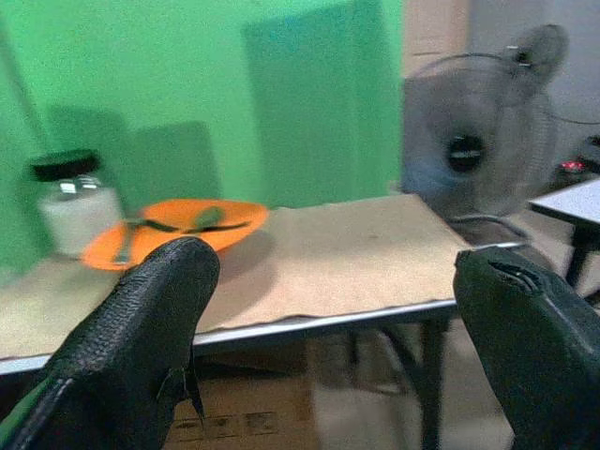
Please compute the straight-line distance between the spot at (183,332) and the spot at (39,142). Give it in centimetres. 66.4 centimetres
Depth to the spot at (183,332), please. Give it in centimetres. 8.0 centimetres
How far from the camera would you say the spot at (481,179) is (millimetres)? 929 millimetres
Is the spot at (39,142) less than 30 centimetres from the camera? No
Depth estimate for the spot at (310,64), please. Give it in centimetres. 59.5 centimetres
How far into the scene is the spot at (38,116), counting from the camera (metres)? 0.593 metres
